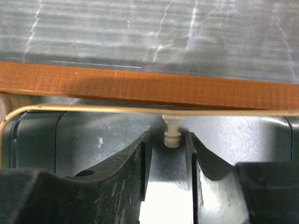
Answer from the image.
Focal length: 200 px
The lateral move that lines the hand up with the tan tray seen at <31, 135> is 3.2 inches to the left.
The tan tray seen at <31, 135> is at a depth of 4.8 inches.
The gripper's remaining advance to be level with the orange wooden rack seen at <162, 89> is 0.6 inches.
